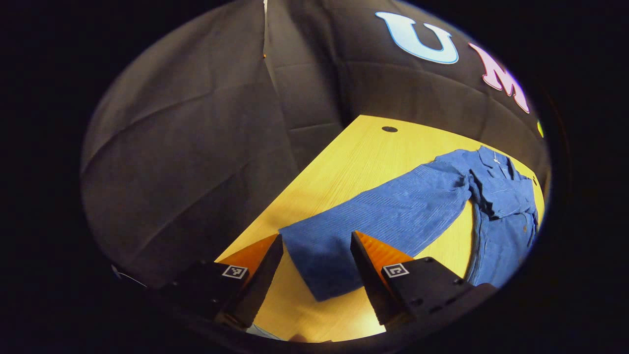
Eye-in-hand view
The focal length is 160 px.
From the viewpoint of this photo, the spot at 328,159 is 0.341 metres away.
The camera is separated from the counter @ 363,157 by 0.331 metres.
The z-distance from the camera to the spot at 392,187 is 0.240 metres.
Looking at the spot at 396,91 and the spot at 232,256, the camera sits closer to the spot at 232,256.
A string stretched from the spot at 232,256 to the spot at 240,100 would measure 0.592 metres.
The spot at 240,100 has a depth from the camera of 0.469 metres.
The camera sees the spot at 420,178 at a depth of 0.245 metres.
